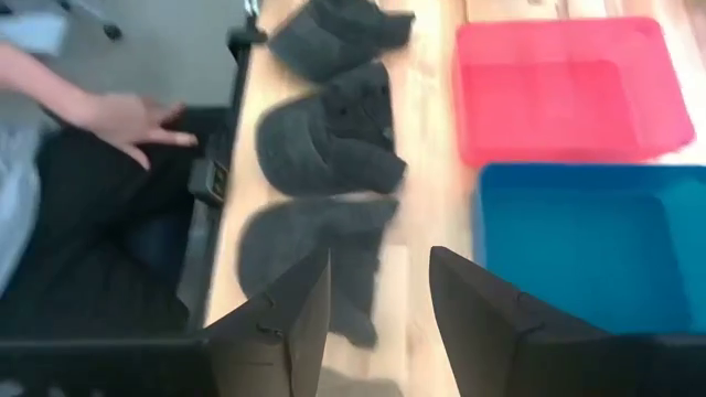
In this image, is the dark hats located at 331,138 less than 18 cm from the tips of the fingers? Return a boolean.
False
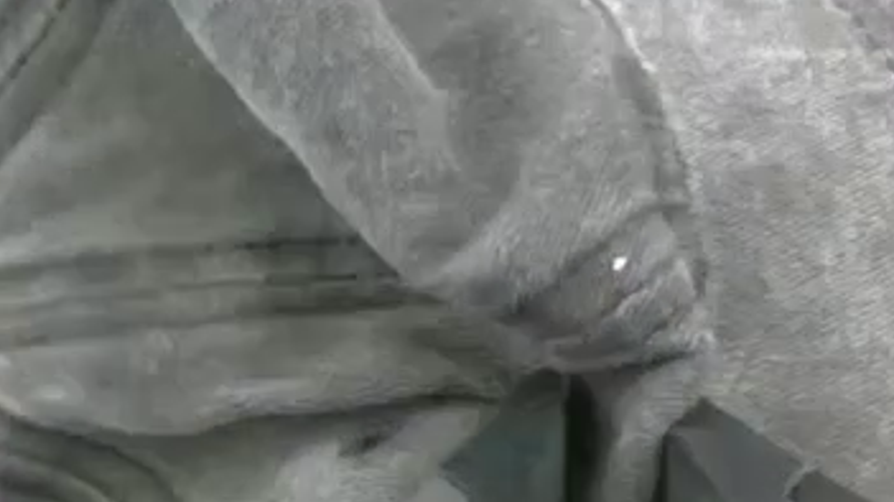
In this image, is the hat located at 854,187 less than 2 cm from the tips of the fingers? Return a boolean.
False
